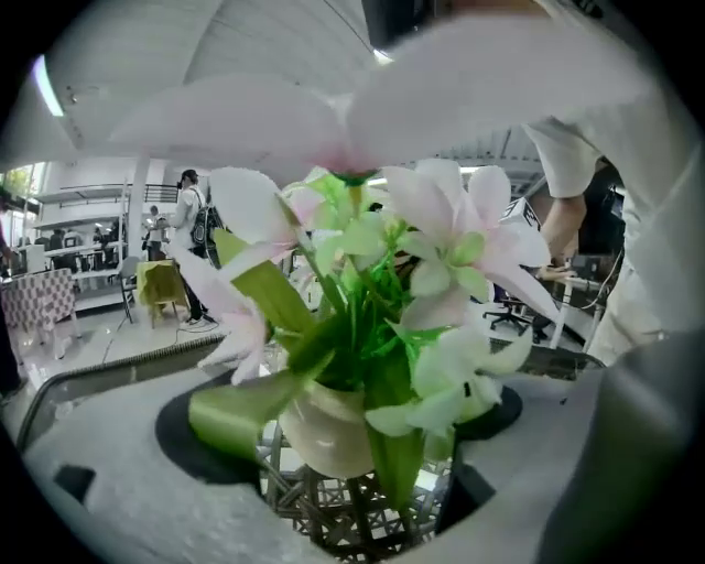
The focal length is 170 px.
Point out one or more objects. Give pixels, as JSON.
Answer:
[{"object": "flower pot", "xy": [324, 423]}]

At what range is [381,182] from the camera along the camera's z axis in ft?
11.069

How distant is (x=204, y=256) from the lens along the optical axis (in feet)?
4.465

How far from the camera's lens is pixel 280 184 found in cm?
402.9
